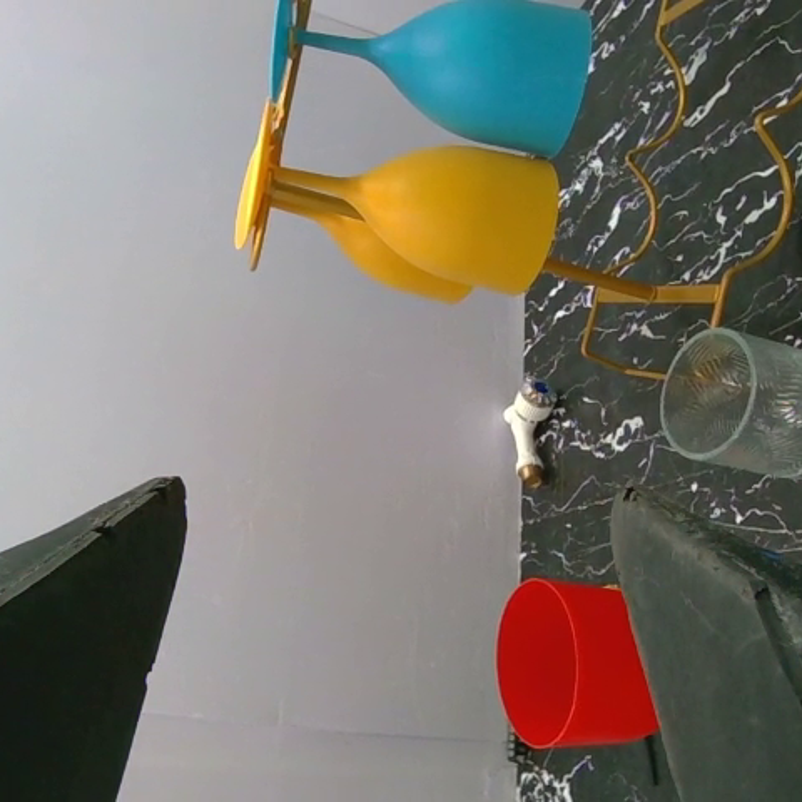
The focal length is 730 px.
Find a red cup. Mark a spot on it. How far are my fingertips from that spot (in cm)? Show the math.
Where the fingertips would meet: pixel (396, 494), depth ≈ 14.9 cm
Red cup: pixel (552, 647), depth ≈ 40.8 cm
Forward = object depth - fingertip depth = 40.8 - 14.9 = 25.9 cm
Right of the fingertips ≈ 8.4 cm
Down from the fingertips ≈ 11.8 cm
Straight-line distance = √(forward² + right² + down²) = √(25.9² + 8.4² + 11.8²) = 29.7 cm
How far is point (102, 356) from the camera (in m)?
0.657
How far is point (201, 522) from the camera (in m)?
0.647
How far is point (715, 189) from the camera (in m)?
0.557
